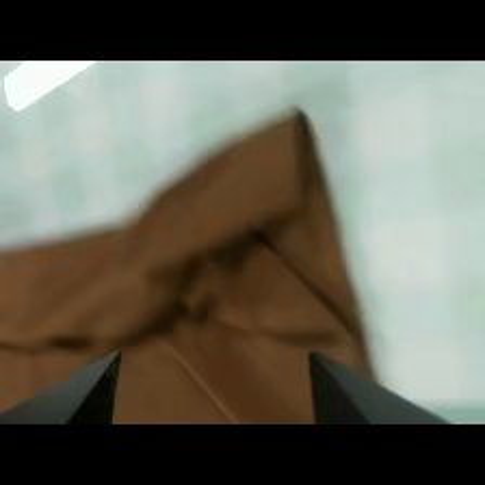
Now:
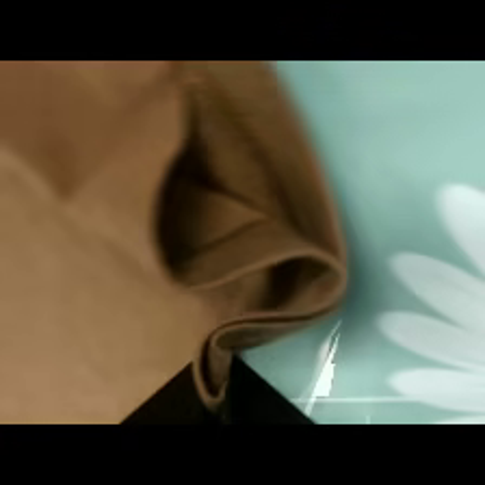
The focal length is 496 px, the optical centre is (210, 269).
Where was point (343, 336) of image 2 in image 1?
out of view
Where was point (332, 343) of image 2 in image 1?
out of view
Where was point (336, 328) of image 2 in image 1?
out of view
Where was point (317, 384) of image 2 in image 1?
out of view
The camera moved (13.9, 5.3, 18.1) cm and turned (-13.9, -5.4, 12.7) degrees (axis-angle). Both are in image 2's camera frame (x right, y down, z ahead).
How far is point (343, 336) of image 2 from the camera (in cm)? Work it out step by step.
Same point in image 1: out of view, so can't triangulate
Depth by eye ≈ 17.3 cm
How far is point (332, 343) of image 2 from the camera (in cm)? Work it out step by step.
Same point in image 1: out of view, so can't triangulate
Depth by eye ≈ 17.6 cm
